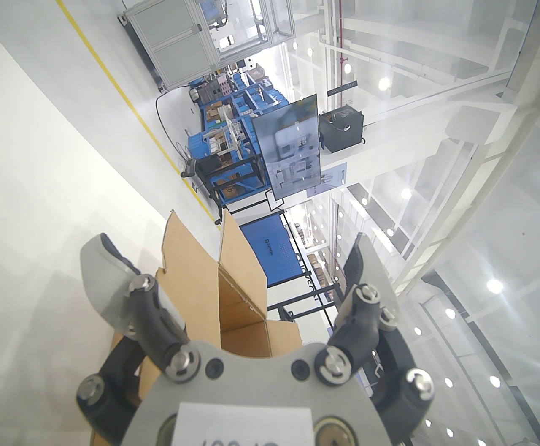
Estimate how far the point at <323, 61> lies from the point at <123, 21> in the physical scene. Answer in meters. No need to be exact.
approx. 4.3 meters
What's the z-distance of the point at <125, 122> from the camera? Answer in meters. No need to be exact.
approx. 1.7 meters
camera to the point at <323, 61> longer than camera to the point at <241, 199>?
yes
Camera distance of the point at <156, 103>? Answer in meters. No need to be exact.
approx. 2.5 meters
What is the distance between the camera and the point at <373, 50>? Answer in meters. No need to be exact.
approx. 4.0 meters
What's the depth to the point at <240, 190>? Answer in meters. No need to be exact.
approx. 3.5 meters
